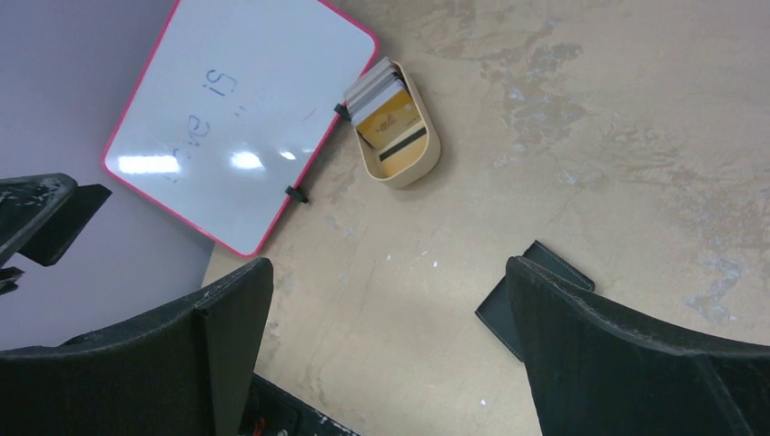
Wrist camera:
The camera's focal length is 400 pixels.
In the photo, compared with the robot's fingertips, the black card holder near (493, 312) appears lower.
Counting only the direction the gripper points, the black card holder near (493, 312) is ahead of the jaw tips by 4 inches.
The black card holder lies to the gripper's right.
